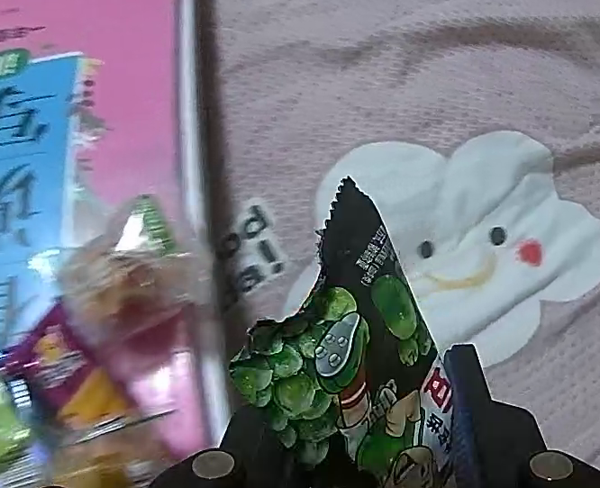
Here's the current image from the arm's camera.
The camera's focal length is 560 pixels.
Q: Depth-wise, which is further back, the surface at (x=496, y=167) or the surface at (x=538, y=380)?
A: surface at (x=496, y=167)
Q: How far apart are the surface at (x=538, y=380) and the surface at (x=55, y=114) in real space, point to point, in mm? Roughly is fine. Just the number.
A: 240
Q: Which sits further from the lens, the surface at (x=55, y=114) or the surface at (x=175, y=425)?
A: surface at (x=55, y=114)
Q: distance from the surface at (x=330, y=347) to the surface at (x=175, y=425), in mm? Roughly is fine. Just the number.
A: 121
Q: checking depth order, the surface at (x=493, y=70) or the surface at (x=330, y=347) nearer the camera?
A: surface at (x=330, y=347)
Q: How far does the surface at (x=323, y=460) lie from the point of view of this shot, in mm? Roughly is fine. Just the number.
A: 88
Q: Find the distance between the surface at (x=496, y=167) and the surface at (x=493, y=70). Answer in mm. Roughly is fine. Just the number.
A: 54
